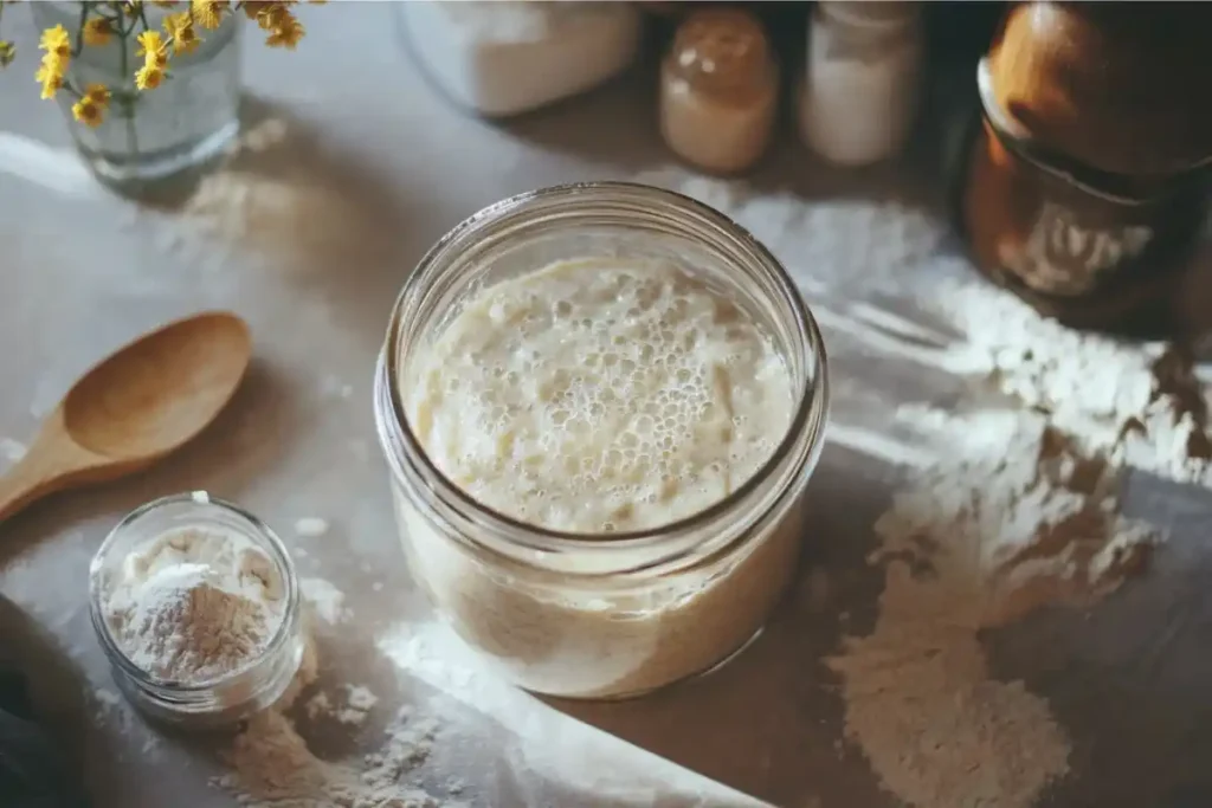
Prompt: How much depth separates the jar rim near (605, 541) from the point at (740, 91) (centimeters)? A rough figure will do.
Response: 13

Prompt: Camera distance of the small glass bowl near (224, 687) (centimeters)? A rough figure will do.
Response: 55

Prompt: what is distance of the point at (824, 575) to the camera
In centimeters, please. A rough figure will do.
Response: 60

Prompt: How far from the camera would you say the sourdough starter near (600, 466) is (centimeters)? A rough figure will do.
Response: 54

